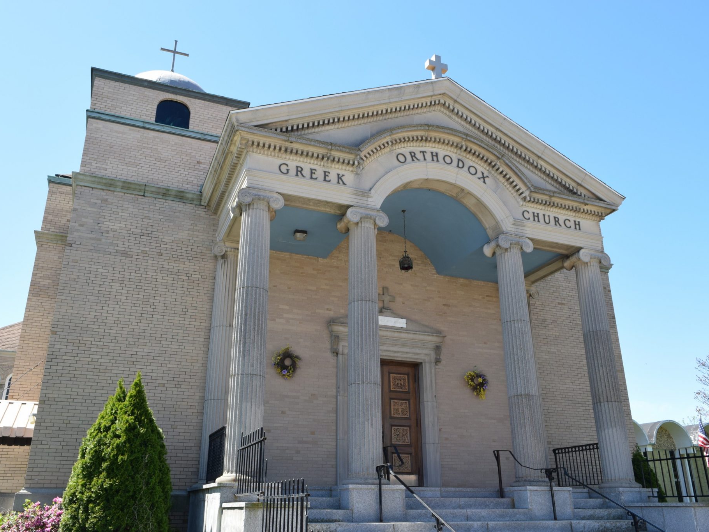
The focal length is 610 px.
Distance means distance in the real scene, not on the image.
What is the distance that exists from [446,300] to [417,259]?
46.8 inches

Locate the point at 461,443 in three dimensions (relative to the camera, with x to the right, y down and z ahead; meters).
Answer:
(2.33, 3.87, 13.42)

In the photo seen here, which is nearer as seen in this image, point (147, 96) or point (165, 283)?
point (165, 283)

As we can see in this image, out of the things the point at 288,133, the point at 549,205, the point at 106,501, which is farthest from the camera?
the point at 549,205

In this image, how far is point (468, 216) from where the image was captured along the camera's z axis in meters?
12.9

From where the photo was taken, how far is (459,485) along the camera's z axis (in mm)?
12983

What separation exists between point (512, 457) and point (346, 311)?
502cm

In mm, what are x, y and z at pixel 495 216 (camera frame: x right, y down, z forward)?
(2812, -982, 12295)

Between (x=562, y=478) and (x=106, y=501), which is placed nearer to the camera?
(x=106, y=501)

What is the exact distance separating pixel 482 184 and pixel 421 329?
357 centimetres

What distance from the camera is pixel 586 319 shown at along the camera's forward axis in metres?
12.5

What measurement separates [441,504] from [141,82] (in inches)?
455

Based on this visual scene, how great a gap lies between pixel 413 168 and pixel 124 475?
23.9ft

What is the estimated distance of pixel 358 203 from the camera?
36.4ft

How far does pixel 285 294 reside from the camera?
42.7ft

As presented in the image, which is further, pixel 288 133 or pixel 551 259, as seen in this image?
pixel 551 259

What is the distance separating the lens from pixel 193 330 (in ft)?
39.4

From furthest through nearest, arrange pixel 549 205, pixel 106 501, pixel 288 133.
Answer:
pixel 549 205 → pixel 288 133 → pixel 106 501

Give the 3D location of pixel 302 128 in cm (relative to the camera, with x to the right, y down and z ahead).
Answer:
(-96, -252, 1121)

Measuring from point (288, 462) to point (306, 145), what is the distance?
6.04 meters

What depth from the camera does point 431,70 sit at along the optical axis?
43.0 feet

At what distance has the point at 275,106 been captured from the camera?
1073cm

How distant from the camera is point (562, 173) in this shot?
43.3ft
